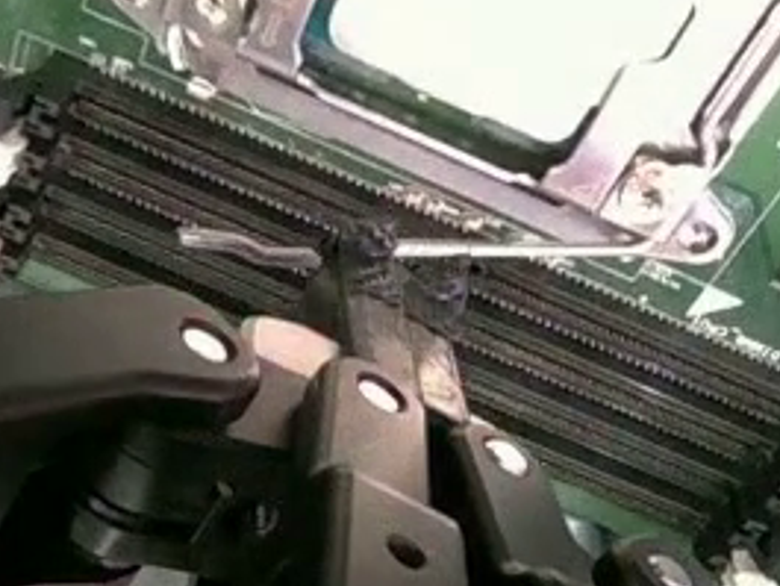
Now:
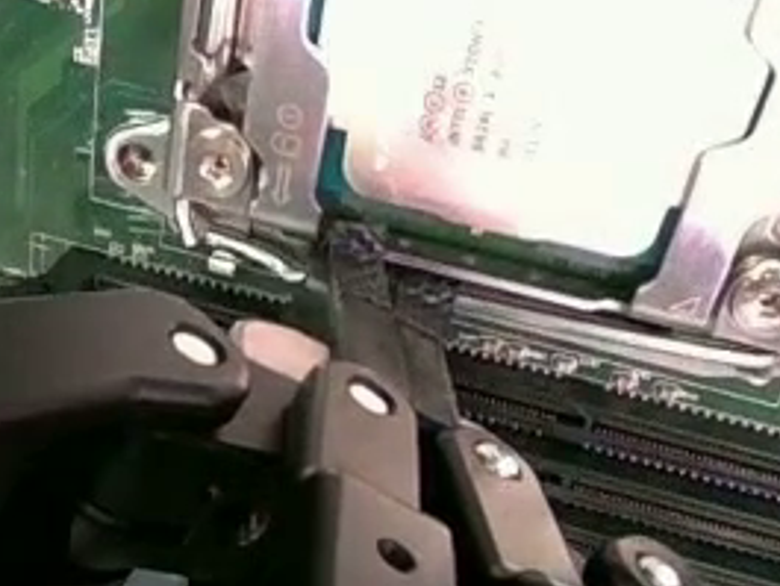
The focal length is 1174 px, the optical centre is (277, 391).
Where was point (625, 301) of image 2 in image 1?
[537, 178]
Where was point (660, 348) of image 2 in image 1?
[555, 221]
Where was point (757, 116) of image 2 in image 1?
[675, 43]
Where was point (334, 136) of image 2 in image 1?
out of view
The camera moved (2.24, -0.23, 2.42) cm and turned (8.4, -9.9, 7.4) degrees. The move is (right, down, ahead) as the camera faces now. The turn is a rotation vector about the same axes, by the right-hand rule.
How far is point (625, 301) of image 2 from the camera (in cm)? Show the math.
Same point in image 1: (537, 178)
Lens distortion: small
Without the rotation = (537, 178) rotated by (-8.4, 9.9, -7.4) degrees = (733, 300)
Parallax in x = 733 − 625 = 108 px
Pixels from centre = 733 − 277 = 456 px
Depth = (focal length × move right − pixels from centre × move ahead) / parallax = (1174 × 2.24 − 456 × 2.42) / 108 = (2629.76 − 1103.52) / 108 = 1526.24 / 108 = 14.1 cm
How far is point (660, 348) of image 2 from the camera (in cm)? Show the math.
Same point in image 1: (555, 221)
Lens distortion: small
Without the rotation = (555, 221) rotated by (-8.4, 9.9, -7.4) degrees = (761, 340)
Parallax in x = 761 − 660 = 101 px
Pixels from centre = 761 − 277 = 484 px
Depth = (focal length × move right − pixels from centre × move ahead) / parallax = (1174 × 2.24 − 484 × 2.42) / 101 = (2629.76 − 1171.28) / 101 = 1458.48 / 101 = 14.4 cm
